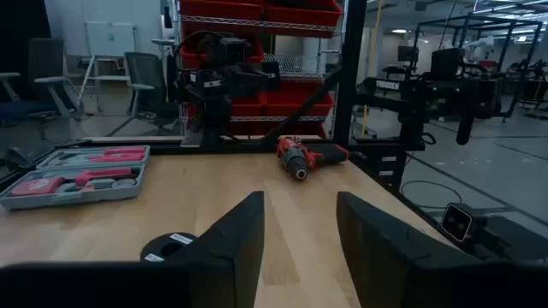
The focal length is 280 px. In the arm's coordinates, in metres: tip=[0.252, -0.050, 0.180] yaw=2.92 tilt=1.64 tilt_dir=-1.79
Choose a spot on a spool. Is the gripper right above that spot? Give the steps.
Spool: at (169, 243)
Spot straight below the gripper: below the picture
Error right in the picture: about -0.130 m
Error up in the picture: about 0.190 m
Picture right, in the arm's axes = (cos(yaw), sin(yaw)) = (cos(2.92), sin(2.92)) = (-0.976, 0.220)
Picture up, in the arm's axes = (-sin(yaw), cos(yaw)) = (-0.220, -0.976)
Move = error right * picture right + error up * picture up = -0.130 * (-0.976, 0.220) + 0.190 * (-0.220, -0.976) = (0.085, -0.214) m
New position = tip + move = (0.252, -0.050) + (0.085, -0.214) = (0.337, -0.264) m
Distance to move = sqrt(0.085^2 + (-0.214)^2) = 0.230 m
Lined up (within 0.02 m)? 0.230 >= 0.02, so no
